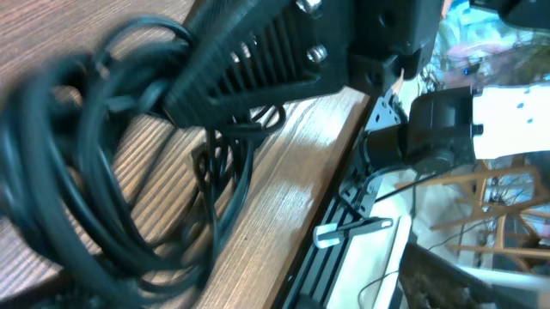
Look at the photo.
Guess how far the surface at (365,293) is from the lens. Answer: About 39 cm.
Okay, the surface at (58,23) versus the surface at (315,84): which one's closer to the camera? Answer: The surface at (315,84).
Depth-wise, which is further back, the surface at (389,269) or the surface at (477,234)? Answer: The surface at (477,234).
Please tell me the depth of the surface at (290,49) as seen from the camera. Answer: About 11 cm.
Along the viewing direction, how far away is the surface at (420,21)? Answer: About 11 cm.
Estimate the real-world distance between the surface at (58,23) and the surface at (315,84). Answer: About 26 cm.
